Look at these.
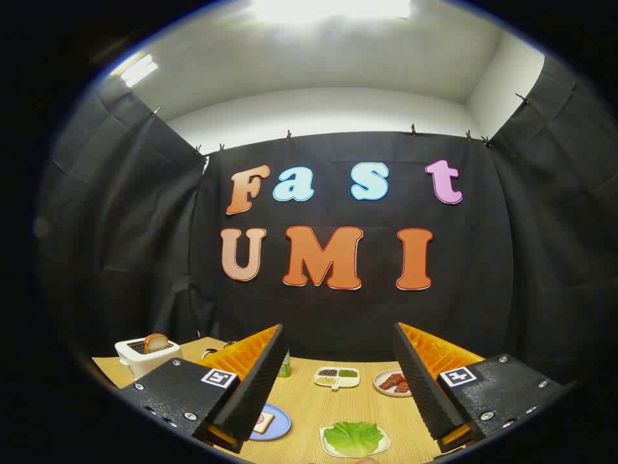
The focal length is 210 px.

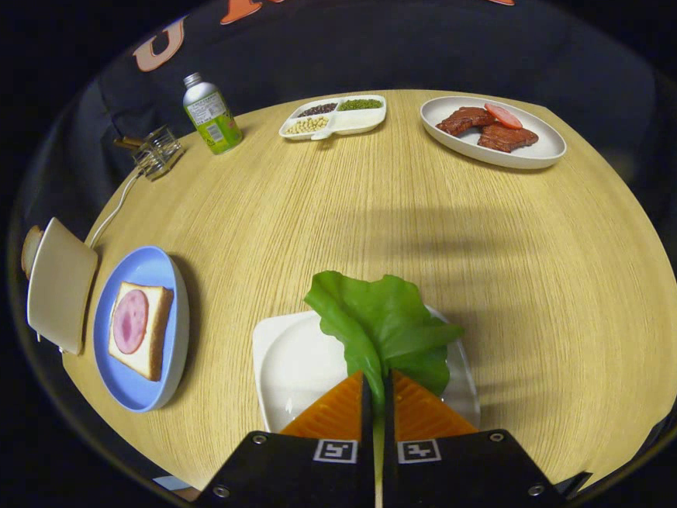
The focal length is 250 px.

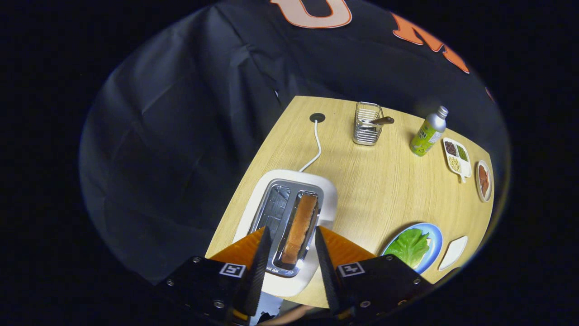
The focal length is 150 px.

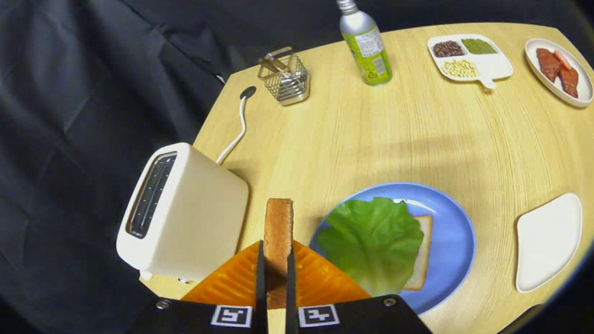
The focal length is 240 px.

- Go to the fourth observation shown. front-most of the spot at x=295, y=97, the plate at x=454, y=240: the plate at x=454, y=240
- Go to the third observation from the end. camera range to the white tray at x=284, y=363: 16.3 cm
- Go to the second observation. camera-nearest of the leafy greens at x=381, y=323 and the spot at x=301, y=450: the spot at x=301, y=450
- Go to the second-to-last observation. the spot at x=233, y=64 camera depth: 52.4 cm
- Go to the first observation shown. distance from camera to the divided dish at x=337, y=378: 55.0 cm
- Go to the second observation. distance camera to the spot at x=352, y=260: 20.5 cm
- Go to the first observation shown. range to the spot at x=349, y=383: 50.9 cm
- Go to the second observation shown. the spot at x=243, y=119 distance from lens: 47.3 cm
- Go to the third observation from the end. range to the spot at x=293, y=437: 6.7 cm
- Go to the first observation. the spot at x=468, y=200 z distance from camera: 82.3 cm
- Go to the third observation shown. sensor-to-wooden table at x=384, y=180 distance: 33.7 cm
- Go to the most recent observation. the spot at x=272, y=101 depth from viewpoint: 54.6 cm
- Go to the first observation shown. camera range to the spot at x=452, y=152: 93.3 cm
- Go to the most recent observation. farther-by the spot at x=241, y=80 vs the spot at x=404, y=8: 25.5 cm
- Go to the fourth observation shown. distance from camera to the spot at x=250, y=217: 39.3 cm
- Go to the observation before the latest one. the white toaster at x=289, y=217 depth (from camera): 18.3 cm
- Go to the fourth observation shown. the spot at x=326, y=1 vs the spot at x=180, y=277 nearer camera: the spot at x=180, y=277
